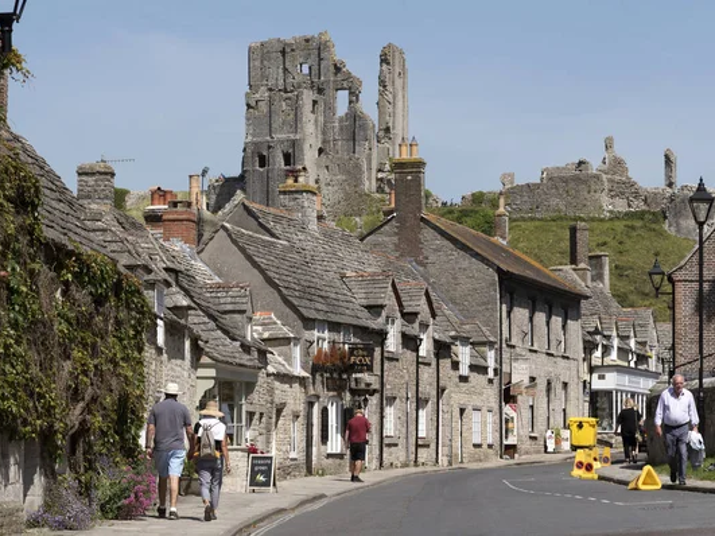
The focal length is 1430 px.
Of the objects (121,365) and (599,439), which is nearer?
(121,365)

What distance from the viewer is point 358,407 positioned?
124 feet

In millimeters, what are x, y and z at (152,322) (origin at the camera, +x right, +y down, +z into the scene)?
(-3193, 851, 22314)

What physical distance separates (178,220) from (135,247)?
9.19 m

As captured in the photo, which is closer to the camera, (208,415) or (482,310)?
(208,415)

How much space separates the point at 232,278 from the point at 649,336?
3918 centimetres

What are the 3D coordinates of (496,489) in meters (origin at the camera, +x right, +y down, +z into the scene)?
(2.44, 3.90, 25.18)

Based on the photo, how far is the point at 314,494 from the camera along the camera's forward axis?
2489 cm

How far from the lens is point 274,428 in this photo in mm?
32667

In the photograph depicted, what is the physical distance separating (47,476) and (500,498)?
7422 mm

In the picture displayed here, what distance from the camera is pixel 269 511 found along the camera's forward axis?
65.4ft

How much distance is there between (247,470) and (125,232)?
22.6 feet

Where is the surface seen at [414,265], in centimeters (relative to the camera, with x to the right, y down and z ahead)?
(209, -7, 5283)

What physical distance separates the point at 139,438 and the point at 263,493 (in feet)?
15.0

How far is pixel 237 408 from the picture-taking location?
30.5 metres

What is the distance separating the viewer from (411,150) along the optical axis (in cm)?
5221

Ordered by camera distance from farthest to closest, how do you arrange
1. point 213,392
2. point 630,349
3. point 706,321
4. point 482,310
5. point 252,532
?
point 630,349
point 482,310
point 706,321
point 213,392
point 252,532

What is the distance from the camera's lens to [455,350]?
4751 centimetres

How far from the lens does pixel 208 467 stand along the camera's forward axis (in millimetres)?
18432

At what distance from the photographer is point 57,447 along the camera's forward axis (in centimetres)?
1702

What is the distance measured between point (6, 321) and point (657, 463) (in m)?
17.0

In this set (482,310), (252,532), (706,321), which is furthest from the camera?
(482,310)

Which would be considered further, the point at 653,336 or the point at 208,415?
the point at 653,336
